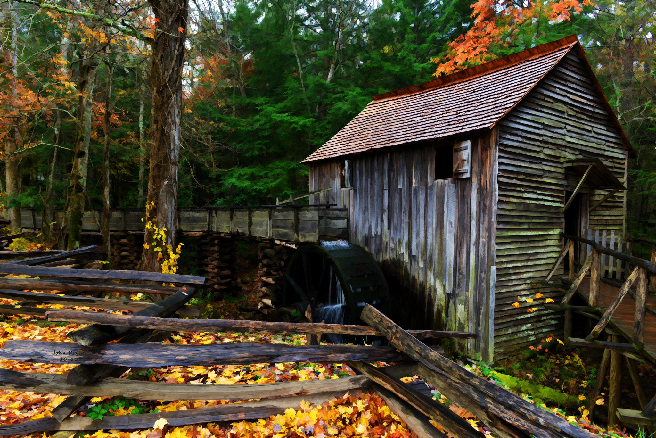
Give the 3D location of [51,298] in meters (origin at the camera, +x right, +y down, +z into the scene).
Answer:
(-3.84, 1.10, 4.94)

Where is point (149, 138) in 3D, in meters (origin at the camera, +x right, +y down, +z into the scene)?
(-7.51, -3.39, 14.96)

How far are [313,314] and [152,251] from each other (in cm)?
419

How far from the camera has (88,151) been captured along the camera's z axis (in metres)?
10.4

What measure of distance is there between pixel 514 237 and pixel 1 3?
51.1ft

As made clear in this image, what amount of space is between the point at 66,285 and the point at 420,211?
655 centimetres

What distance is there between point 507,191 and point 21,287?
26.6ft

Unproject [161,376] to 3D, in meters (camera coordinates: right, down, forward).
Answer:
(-1.73, 1.64, 3.71)

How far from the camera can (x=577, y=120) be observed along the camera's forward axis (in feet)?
27.5

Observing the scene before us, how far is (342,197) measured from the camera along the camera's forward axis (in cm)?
1035

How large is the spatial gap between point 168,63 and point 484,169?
22.1 ft

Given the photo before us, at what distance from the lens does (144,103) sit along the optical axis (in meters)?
16.5

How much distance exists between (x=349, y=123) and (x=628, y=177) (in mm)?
12633

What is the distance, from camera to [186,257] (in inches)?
694

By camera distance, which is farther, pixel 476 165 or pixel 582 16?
pixel 582 16

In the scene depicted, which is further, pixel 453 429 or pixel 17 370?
pixel 17 370

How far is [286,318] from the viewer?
33.0 ft

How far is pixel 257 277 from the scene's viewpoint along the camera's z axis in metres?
14.9

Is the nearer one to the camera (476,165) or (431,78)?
(476,165)

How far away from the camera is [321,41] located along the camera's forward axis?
1870 cm

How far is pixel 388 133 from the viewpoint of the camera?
918 cm

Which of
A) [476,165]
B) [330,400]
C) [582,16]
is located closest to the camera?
[330,400]

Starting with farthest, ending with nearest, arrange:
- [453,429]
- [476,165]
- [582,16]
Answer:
[582,16]
[476,165]
[453,429]
